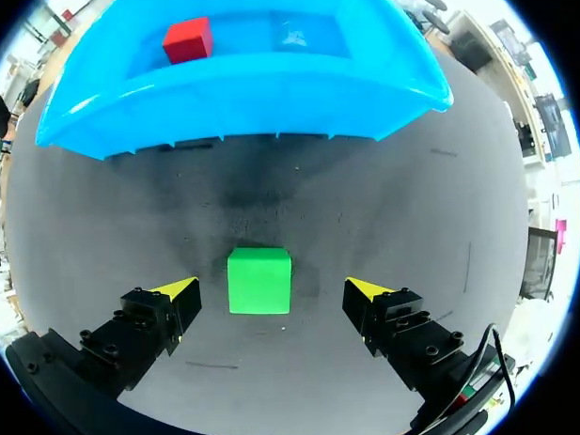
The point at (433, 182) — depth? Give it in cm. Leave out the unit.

13.4

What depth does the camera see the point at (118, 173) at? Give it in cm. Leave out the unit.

10.4

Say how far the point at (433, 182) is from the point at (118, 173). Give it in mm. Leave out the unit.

248

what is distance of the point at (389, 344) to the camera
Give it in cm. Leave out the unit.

5.7

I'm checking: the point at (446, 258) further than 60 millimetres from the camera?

Yes

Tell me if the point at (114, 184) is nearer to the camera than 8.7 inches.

Yes

